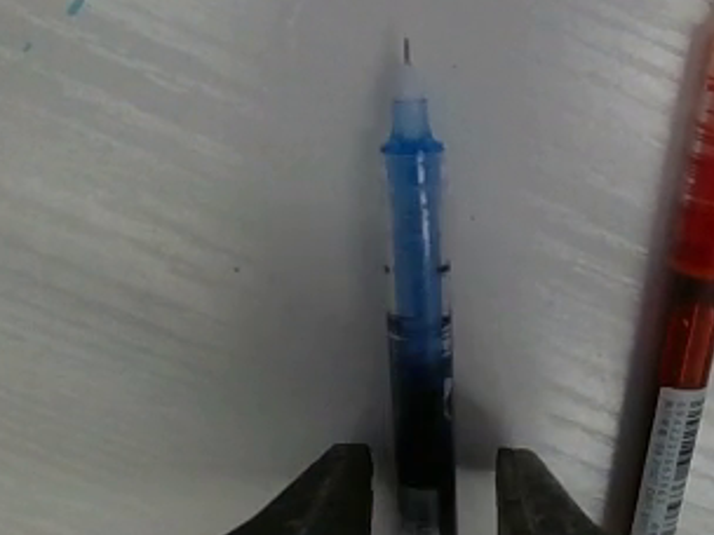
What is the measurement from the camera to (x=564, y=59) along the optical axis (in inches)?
5.04

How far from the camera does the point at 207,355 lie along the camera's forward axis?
143mm

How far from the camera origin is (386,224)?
136 mm

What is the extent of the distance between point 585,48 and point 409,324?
0.152 ft

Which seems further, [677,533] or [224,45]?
[677,533]

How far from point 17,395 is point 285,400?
0.133 feet

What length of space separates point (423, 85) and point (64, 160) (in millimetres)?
51

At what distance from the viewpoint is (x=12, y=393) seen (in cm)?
14.6

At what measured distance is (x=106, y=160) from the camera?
0.440ft

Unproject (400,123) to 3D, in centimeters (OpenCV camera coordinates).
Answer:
(0.6, -2.0, 13.0)

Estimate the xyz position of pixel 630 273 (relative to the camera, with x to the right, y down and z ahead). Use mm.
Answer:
(42, 1, 137)

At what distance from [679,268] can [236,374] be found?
0.069 m

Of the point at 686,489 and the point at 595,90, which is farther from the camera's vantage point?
the point at 686,489

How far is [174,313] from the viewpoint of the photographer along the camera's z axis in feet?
0.463

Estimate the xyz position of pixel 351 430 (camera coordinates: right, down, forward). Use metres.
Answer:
(-0.001, 0.026, 0.147)

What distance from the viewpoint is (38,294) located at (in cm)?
14.1

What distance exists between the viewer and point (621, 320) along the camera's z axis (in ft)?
0.458

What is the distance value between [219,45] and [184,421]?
57 millimetres

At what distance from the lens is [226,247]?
5.42 inches

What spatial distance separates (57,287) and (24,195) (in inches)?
0.54
